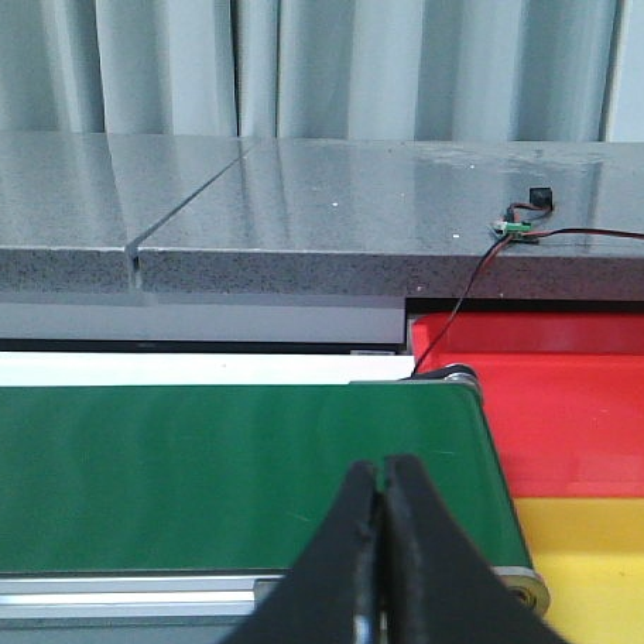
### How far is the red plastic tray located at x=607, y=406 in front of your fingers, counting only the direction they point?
36.9 cm

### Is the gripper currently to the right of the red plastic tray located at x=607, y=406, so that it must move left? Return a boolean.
false

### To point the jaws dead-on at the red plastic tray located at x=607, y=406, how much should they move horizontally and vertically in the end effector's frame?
16.4 cm to the right, 17.0 cm down

